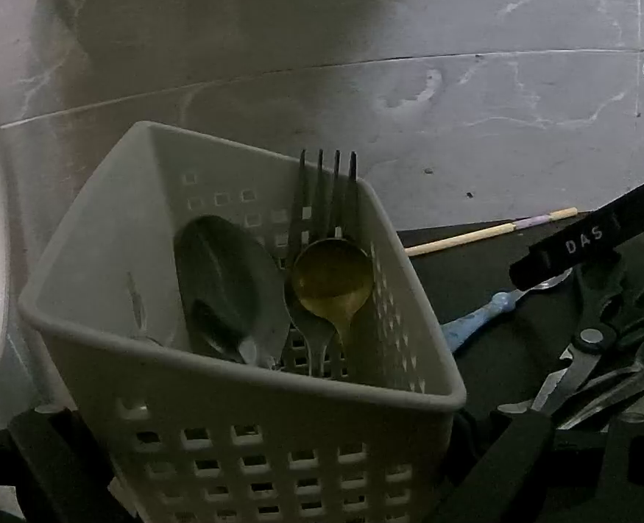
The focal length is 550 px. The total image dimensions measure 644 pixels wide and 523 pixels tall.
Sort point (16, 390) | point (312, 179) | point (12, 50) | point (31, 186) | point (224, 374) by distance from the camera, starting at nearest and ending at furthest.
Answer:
point (224, 374) < point (312, 179) < point (12, 50) < point (31, 186) < point (16, 390)

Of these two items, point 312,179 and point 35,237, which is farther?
point 35,237

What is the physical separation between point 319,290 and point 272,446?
92 millimetres

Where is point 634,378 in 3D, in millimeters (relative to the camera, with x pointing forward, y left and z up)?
(276, -181, -68)

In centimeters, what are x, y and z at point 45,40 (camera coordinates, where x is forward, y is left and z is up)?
(36.5, 21.4, 17.3)

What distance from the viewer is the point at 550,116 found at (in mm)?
411

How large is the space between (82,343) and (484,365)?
261 millimetres

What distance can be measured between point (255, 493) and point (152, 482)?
23 mm

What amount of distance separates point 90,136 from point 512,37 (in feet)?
1.124

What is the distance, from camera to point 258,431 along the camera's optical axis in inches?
4.11

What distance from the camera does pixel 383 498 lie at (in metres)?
0.116

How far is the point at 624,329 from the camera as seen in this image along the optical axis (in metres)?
0.304

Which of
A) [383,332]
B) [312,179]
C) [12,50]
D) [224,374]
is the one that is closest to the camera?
[224,374]

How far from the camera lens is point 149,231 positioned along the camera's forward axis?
0.576 ft

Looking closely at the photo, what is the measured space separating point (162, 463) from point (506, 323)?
0.277m

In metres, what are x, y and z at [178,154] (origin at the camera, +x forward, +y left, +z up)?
(0.188, 0.051, 0.038)

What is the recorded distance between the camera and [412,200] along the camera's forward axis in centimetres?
44.7

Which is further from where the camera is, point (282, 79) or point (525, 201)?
point (525, 201)

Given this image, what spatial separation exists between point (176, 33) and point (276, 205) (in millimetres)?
243

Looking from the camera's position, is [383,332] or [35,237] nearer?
[383,332]

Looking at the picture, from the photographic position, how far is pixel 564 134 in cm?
42.0

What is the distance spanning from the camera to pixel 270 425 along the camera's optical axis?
10.4 centimetres

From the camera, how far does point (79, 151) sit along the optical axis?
0.415m
